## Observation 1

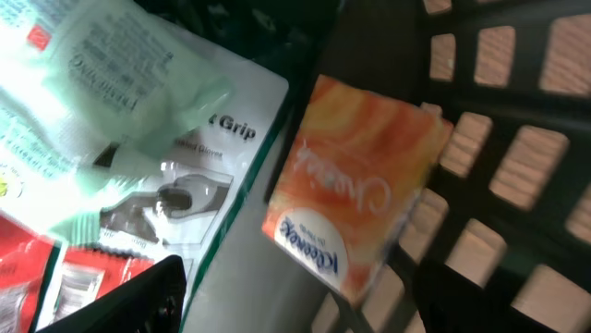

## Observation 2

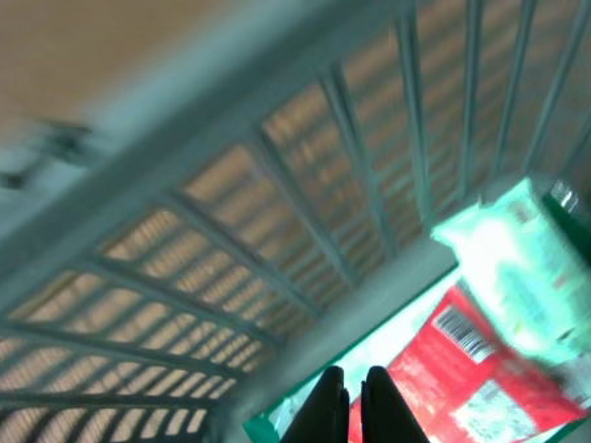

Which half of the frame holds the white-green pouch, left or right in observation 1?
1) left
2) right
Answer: 1)
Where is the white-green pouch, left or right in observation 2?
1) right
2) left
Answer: 1)
